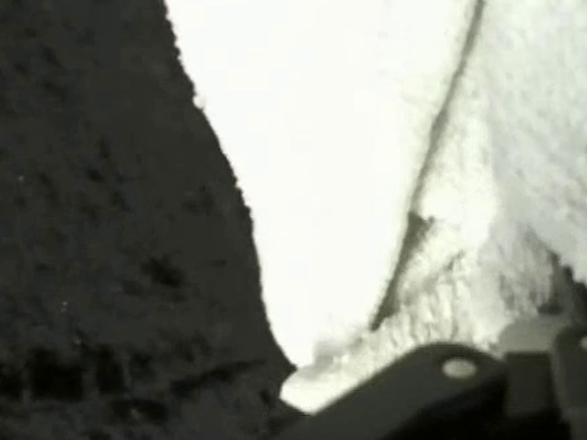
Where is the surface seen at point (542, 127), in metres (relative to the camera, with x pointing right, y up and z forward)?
(0.037, 0.013, 0.139)

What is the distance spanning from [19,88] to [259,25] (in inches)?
4.15

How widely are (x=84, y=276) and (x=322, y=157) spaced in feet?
0.417

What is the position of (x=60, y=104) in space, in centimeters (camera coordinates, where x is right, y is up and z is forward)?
(-5.6, 2.9, 24.7)

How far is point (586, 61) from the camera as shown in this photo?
13.5 cm

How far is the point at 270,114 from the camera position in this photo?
0.551ft

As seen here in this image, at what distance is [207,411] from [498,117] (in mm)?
163

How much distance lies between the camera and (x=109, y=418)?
0.985ft

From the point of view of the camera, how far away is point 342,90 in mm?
160

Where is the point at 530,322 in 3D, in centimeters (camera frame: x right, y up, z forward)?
(3.5, -1.5, 14.1)

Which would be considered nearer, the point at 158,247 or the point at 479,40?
the point at 479,40

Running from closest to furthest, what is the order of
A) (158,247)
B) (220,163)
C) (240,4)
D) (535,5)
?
(535,5) → (240,4) → (220,163) → (158,247)

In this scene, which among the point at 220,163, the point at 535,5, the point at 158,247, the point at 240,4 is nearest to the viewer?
the point at 535,5

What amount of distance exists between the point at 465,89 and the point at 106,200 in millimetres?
129

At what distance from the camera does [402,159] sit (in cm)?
15.7

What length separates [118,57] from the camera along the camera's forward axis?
0.233 metres

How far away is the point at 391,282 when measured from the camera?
170 mm

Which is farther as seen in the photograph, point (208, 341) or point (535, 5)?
point (208, 341)

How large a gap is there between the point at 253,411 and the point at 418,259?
4.74 inches

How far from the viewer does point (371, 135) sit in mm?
159

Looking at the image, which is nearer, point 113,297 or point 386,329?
point 386,329

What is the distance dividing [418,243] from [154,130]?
0.093 m

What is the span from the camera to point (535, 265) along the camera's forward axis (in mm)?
147
